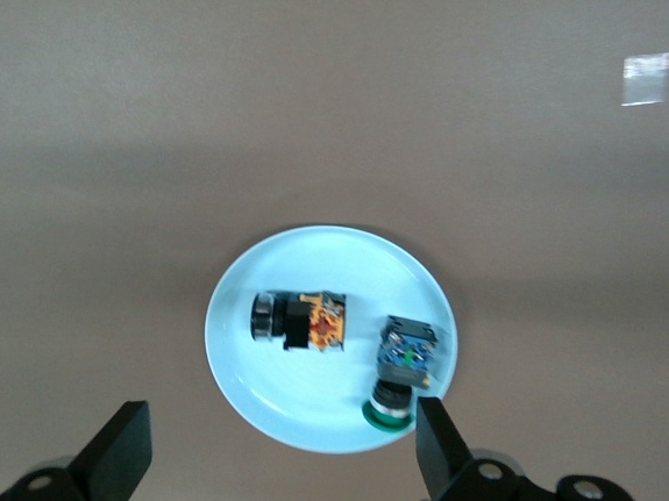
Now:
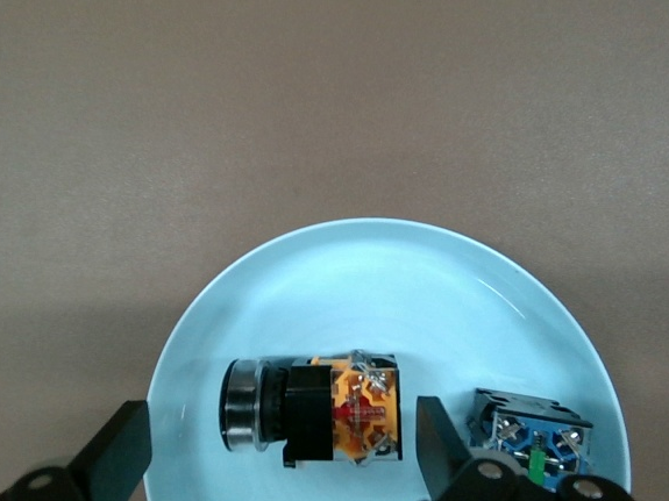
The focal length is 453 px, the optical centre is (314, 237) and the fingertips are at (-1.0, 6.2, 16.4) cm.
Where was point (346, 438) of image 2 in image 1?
[315, 338]
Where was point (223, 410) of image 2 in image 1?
[253, 321]
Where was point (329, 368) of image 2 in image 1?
[309, 304]
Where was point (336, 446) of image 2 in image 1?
[310, 342]
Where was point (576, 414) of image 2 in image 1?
[433, 333]
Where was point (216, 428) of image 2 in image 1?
[245, 326]
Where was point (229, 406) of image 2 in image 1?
[256, 319]
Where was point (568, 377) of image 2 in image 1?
[435, 314]
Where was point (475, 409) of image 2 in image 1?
[385, 327]
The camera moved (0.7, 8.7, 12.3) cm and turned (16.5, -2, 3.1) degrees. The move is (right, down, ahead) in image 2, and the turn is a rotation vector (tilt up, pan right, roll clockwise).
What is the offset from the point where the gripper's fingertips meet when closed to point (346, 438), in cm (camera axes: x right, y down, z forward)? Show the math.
In image 1: (315, 338)
Lens distortion: small
With the camera's turn undone = (315, 338) rotated by (-16.5, 2, -3.1) degrees = (342, 488)
Disparity in y = 488 - 438 = 50 px
Pixels from centre = 488 - 237 = 251 px
Depth = (focal length × move down - pixels from centre × move ahead) / disparity = (453 × 8.7 - 251 × 12.3) / 50 = (3941.1 - 3087.3) / 50 = 853.8 / 50 = 17.1 cm
Right of the camera = (x - centre x) × depth / focal length = (346 - 314) × 17.1 / 453 = 1.2 cm
Down from the camera = (y - centre y) × depth / focal length = (438 - 237) × 17.1 / 453 = 7.6 cm
Offset = (right, down, depth) - fingertips = (1.2, 7.6, 17.1) - (-1.0, 6.2, 16.4) = (2.2, 1.4, 0.7) cm
Would closing now pinch that exact spot? maybe
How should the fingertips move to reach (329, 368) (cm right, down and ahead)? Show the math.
In image 1: (309, 304)
Lens distortion: small
With the camera's turn undone = (309, 304) rotated by (-16.5, 2, -3.1) degrees = (333, 447)
Disparity in y = 447 - 368 = 79 px
Pixels from centre = 447 - 237 = 210 px
Depth = (focal length × move down - pixels from centre × move ahead) / disparity = (453 × 8.7 - 210 × 12.3) / 79 = (3941.1 - 2583) / 79 = 1358.1 / 79 = 17.2 cm
Right of the camera = (x - centre x) × depth / focal length = (329 - 314) × 17.2 / 453 = 0.6 cm
Down from the camera = (y - centre y) × depth / focal length = (368 - 237) × 17.2 / 453 = 5.0 cm
Offset = (right, down, depth) - fingertips = (0.6, 5.0, 17.2) - (-1.0, 6.2, 16.4) = (1.6, -1.2, 0.8) cm
Would closing now pinch that exact spot? maybe
